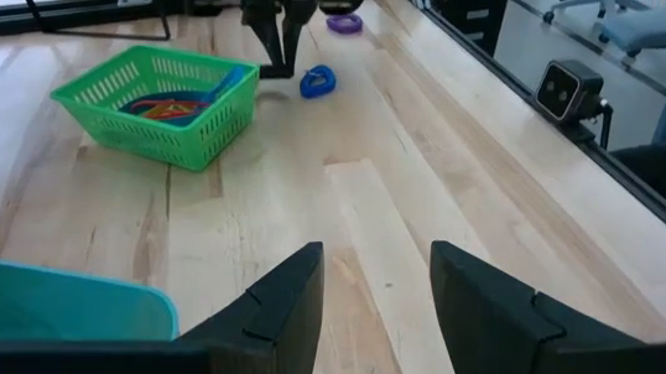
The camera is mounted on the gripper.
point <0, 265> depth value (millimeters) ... 215
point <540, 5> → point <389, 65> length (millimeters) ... 2907
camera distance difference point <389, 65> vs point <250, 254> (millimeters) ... 201
